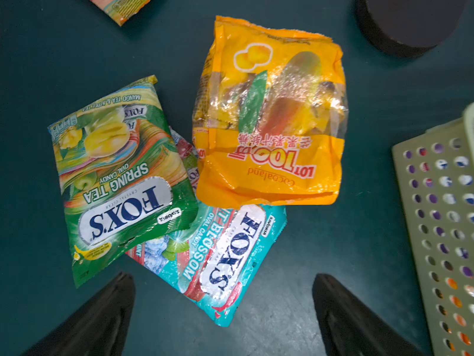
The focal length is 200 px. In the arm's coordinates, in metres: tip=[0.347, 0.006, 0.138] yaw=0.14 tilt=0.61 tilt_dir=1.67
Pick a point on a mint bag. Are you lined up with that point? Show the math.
Mint bag: pixel (219, 262)
Spot straight below the gripper: (221, 242)
Error right in the picture ≈ -0.002 m
Error up in the picture ≈ -0.018 m
Picture right, in the arm's axes = (cos(yaw), sin(yaw)) = (cos(0.14), sin(0.14)) = (0.990, 0.140)
Picture up, in the arm's axes = (-sin(yaw), cos(yaw)) = (-0.140, 0.990)
Move = error right × picture right + error up × picture up = -0.002 × (0.990, 0.140) + (-0.018) × (-0.140, 0.990) = (0.001, -0.018) m
New position = tip + move = (0.347, 0.006) + (0.001, -0.018) = (0.348, -0.012) m
Length of the move = √(0.001² + (-0.018)²) = 0.018 m
Lined up (within 0.02 m)? 0.018 < 0.02, so yes
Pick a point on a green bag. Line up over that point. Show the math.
Green bag: pixel (121, 182)
Spot straight below the gripper: (221, 242)
Error right in the picture ≈ -0.096 m
Error up in the picture ≈ 0.057 m
Picture right, in the arm's axes = (cos(yaw), sin(yaw)) = (cos(0.14), sin(0.14)) = (0.990, 0.140)
Picture up, in the arm's axes = (-sin(yaw), cos(yaw)) = (-0.140, 0.990)
Move = error right × picture right + error up × picture up = -0.096 × (0.990, 0.140) + 0.057 × (-0.140, 0.990) = (-0.103, 0.043) m
New position = tip + move = (0.347, 0.006) + (-0.103, 0.043) = (0.244, 0.049) m
Length of the move = √((-0.103)² + 0.043²) = 0.112 m
Lined up already (within 0.02 m)? 0.112 ≥ 0.02, so no
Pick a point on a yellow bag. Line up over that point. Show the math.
Yellow bag: pixel (271, 123)
Spot straight below the gripper: (221, 242)
Error right in the picture ≈ 0.049 m
Error up in the picture ≈ 0.107 m
Picture right, in the arm's axes = (cos(yaw), sin(yaw)) = (cos(0.14), sin(0.14)) = (0.990, 0.140)
Picture up, in the arm's axes = (-sin(yaw), cos(yaw)) = (-0.140, 0.990)
Move = error right × picture right + error up × picture up = 0.049 × (0.990, 0.140) + 0.107 × (-0.140, 0.990) = (0.034, 0.113) m
New position = tip + move = (0.347, 0.006) + (0.034, 0.113) = (0.381, 0.119) m
Length of the move = √(0.034² + 0.113²) = 0.118 m
Lined up already (within 0.02 m)? 0.118 ≥ 0.02, so no
